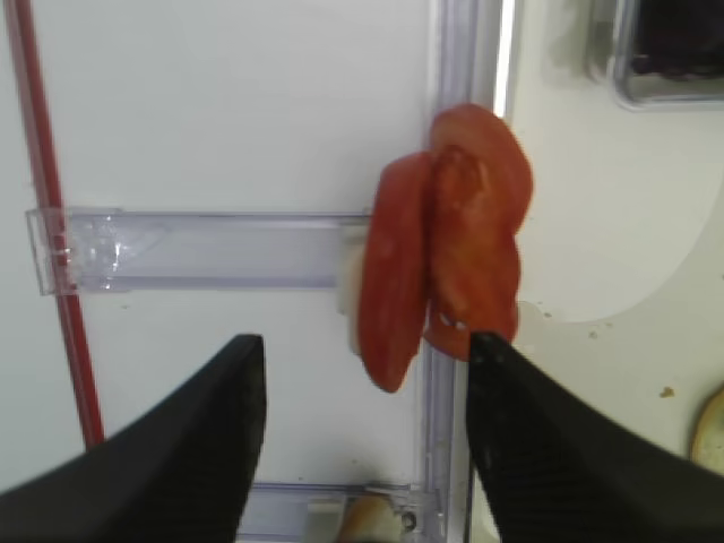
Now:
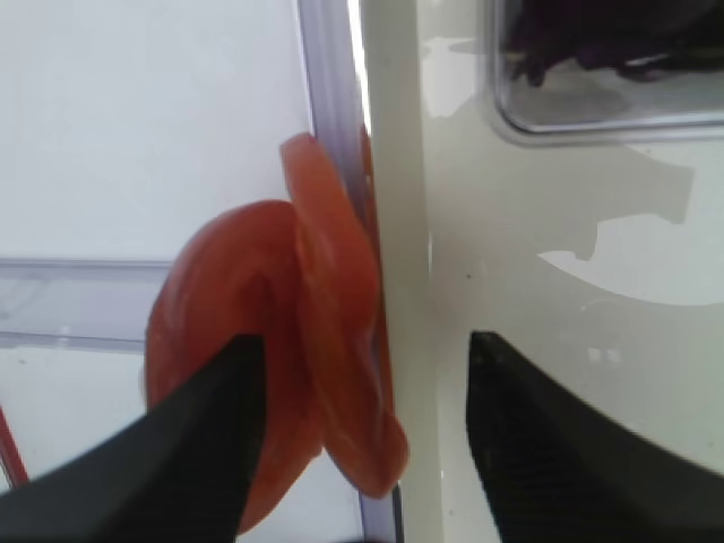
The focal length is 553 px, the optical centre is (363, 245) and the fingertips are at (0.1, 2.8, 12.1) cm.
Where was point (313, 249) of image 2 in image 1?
[482, 177]
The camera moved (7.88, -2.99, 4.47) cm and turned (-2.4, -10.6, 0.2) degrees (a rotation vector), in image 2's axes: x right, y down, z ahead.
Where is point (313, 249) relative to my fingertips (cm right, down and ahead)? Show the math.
Match in image 1: (482, 177)
Lens distortion: small
Corrected for the turn = (482, 177) rotated by (2.4, 10.6, -0.2) degrees = (596, 148)
Shift in x = 596 - 313 = 283 px
Pixels from centre = 596 - 363 = 233 px
Depth = (focal length * move right - pixels from centre * move ahead) / shift = (553 * 7.88 - 233 * 4.47) / 283 = (4357.64 - 1041.51) / 283 = 3316.13 / 283 = 11.7 cm
Right of the camera = (x - centre x) * depth / focal length = (313 - 363) * 11.7 / 553 = -1.1 cm
Down from the camera = (y - centre y) * depth / focal length = (249 - 245) * 11.7 / 553 = 0.1 cm
Offset = (right, down, depth) - fingertips = (-1.1, 0.1, 11.7) - (0.1, 2.8, 12.1) = (-1.2, -2.7, -0.4) cm
Between the fingers? no
